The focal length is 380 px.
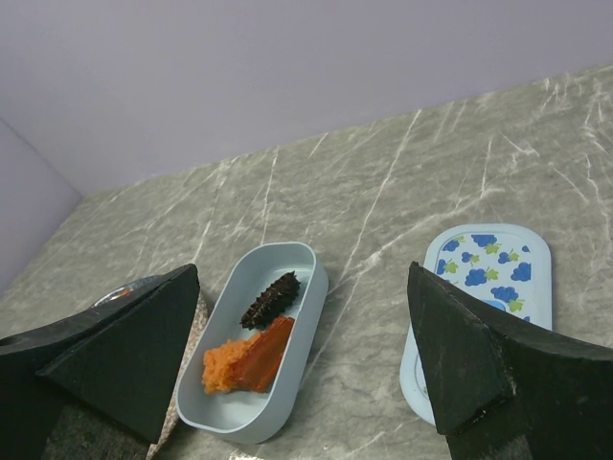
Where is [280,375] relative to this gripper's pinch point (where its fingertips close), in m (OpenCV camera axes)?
(-0.021, 0.098, 0.149)

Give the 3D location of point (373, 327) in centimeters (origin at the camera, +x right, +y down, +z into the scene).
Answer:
(5.4, 9.0, 34.1)

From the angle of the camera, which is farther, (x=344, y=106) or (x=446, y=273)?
(x=344, y=106)

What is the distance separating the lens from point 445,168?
443 millimetres

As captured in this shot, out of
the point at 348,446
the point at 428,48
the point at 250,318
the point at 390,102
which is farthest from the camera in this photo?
the point at 390,102

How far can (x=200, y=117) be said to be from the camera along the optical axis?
65.7 centimetres

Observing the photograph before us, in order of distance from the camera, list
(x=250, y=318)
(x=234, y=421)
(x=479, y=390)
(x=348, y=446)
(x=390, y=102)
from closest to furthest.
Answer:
(x=479, y=390), (x=348, y=446), (x=234, y=421), (x=250, y=318), (x=390, y=102)

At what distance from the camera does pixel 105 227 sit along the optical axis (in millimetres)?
718

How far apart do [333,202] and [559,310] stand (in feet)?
0.903

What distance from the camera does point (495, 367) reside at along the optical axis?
7.6cm

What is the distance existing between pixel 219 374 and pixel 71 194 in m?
0.776

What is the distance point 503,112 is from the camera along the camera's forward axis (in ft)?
1.539

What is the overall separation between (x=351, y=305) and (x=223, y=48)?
42.5 centimetres

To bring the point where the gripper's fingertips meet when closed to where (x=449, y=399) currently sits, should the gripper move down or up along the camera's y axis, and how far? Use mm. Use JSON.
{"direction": "down", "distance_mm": 28}

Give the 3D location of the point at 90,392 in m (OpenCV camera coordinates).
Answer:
(-0.048, 0.035, 0.079)

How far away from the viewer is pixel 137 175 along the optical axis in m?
0.804

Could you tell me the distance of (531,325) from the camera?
86 millimetres

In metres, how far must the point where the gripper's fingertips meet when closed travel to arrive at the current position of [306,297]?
0.200

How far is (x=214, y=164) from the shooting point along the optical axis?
0.709 meters

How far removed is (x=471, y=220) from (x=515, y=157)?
3.91 inches

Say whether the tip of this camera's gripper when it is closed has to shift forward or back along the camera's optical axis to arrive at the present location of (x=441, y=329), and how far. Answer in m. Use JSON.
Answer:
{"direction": "back", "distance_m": 0.040}

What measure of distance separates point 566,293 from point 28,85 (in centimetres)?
89.4

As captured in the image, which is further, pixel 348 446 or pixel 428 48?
pixel 428 48

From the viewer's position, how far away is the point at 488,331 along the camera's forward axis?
0.082m

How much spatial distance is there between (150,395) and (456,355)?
0.086 metres

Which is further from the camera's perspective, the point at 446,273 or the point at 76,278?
the point at 76,278

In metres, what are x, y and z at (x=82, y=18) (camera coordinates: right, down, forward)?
(-0.354, -0.321, 0.571)
